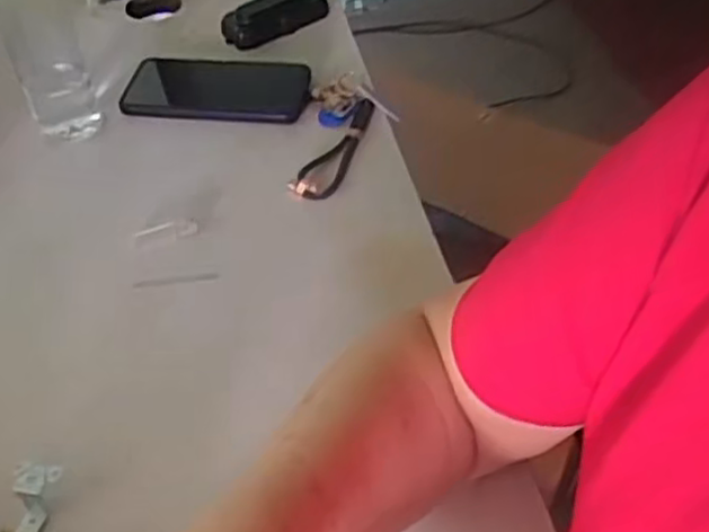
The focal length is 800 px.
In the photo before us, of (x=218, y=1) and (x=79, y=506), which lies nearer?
(x=79, y=506)

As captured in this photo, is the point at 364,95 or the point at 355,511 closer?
the point at 355,511

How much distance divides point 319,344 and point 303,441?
270 millimetres

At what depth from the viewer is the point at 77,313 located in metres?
0.58

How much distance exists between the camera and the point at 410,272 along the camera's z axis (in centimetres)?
61.6

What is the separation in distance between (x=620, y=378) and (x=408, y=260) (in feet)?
0.99

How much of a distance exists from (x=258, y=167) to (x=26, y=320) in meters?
0.25

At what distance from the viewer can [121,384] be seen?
0.58m

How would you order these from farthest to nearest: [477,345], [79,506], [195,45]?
[195,45], [79,506], [477,345]

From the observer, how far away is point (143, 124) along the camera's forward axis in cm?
72.8

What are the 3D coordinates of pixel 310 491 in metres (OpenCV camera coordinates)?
(-0.018, 0.092, 0.322)

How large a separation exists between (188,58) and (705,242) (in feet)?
2.09

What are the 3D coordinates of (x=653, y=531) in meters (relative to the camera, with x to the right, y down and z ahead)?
(0.103, 0.092, 0.279)

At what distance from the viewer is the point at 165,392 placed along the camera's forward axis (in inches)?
23.36

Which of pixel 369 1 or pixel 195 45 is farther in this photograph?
pixel 369 1

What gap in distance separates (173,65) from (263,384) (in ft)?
1.17

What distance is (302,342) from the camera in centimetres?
61.4

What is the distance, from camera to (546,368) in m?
0.36

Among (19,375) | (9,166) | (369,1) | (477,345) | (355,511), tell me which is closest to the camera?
(355,511)

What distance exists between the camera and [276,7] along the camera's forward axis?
0.82 m

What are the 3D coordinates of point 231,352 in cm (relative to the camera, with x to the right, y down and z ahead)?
(-9.4, 6.6, 60.5)

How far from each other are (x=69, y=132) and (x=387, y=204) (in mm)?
304

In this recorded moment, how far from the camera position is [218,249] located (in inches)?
23.73
